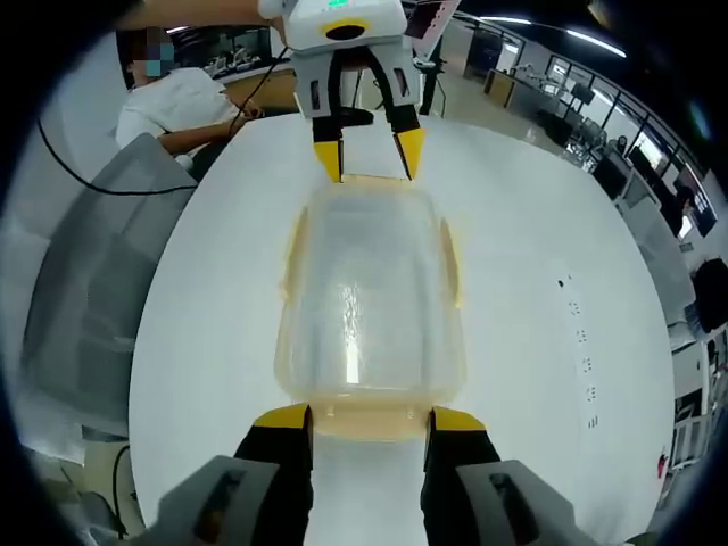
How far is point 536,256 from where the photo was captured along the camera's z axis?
11.12 inches

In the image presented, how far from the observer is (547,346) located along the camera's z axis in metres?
0.222

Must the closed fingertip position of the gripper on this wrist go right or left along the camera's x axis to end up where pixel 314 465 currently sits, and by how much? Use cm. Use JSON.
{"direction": "left", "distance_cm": 5.6}

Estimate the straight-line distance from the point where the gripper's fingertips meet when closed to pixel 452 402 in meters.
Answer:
0.107

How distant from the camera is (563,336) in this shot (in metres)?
0.228

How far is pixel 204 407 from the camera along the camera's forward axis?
17.8 centimetres

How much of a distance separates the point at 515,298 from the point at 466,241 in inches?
3.74

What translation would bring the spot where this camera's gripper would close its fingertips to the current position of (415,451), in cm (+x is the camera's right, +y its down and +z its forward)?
(3.3, 8.4, 4.8)

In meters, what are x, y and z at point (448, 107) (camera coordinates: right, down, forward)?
(1.098, -2.466, 2.336)

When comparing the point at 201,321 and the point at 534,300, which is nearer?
the point at 201,321

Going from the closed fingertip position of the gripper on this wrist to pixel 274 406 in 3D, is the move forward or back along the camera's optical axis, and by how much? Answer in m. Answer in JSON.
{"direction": "forward", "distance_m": 0.060}

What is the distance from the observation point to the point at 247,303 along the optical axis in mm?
232

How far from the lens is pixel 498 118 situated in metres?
2.446

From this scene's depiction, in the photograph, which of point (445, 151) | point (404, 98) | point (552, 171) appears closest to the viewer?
point (404, 98)

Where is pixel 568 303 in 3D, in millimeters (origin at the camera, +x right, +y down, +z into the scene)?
(286, 14, 251)

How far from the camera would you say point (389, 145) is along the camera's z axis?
1.256 ft

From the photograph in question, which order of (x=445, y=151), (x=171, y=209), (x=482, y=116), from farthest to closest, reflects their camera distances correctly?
(x=482, y=116)
(x=445, y=151)
(x=171, y=209)

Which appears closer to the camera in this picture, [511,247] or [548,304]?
[548,304]

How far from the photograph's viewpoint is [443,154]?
0.382m

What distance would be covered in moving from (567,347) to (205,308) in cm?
44.1

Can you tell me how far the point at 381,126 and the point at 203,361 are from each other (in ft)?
1.712

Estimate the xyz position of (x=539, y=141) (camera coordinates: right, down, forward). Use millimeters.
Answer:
(2592, -2263, 2326)

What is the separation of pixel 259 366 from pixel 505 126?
12.475 feet

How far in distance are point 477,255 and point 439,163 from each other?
20.3cm

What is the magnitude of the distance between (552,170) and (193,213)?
0.812 metres

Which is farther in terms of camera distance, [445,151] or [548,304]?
[445,151]

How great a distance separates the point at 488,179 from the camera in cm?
35.8
